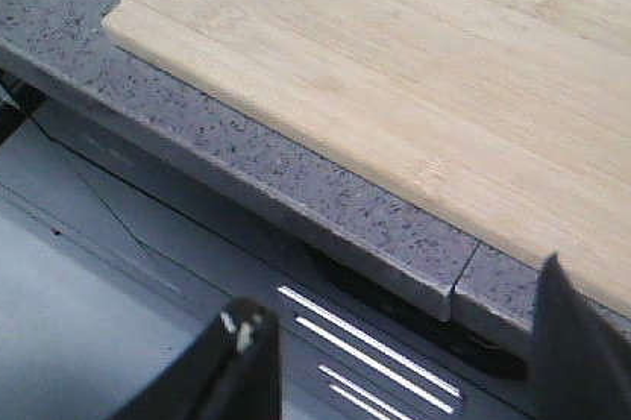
lateral gap from the fingertips to the wooden cutting board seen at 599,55 (centimeters): right 9
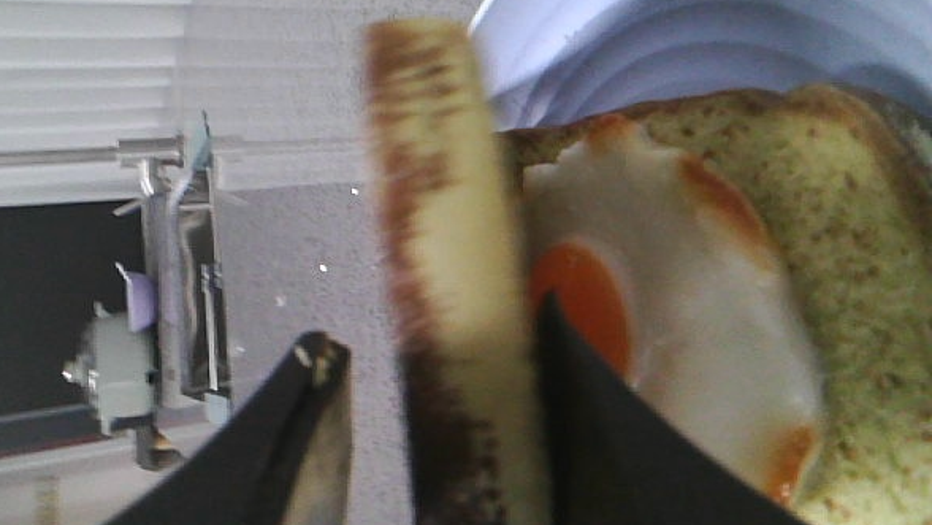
lateral gap from the fingertips to the egg-bearing slice seen at 663,264 (centimeters): right 4
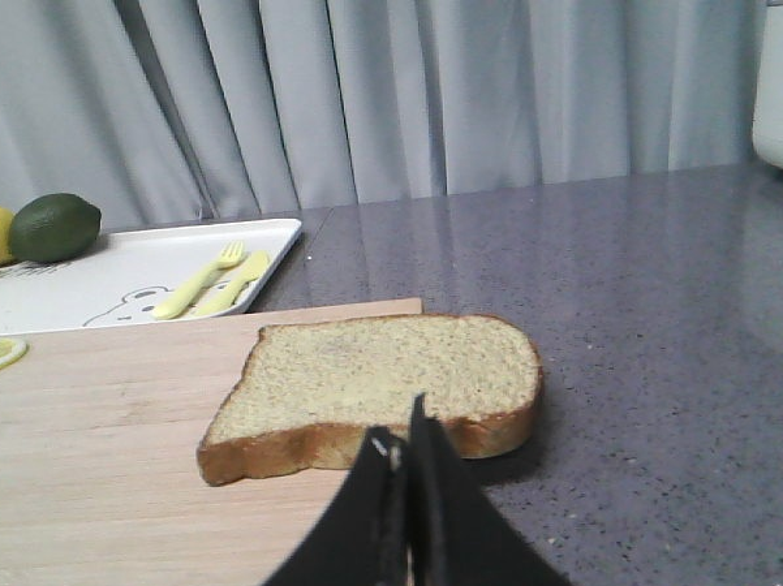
lateral gap from the fingertips to the bread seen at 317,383 (centimeters): left 4
